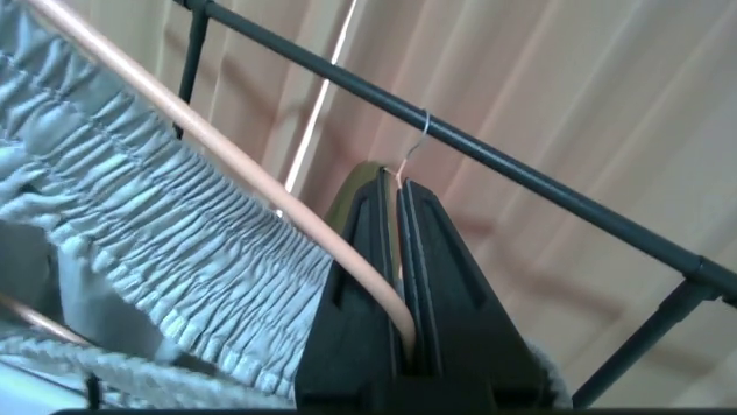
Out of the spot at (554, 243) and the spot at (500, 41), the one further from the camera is the spot at (554, 243).
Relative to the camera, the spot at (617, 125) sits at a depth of 20.8 inches.
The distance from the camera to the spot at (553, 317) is 26.7 inches.
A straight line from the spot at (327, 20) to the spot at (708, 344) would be 32.2 inches long.
